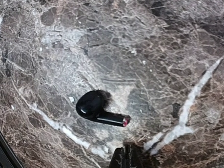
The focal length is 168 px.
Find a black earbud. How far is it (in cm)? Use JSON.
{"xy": [99, 109], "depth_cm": 9.9}
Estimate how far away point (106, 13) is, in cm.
10.5
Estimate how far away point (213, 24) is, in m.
0.086
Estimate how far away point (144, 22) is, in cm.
9.8
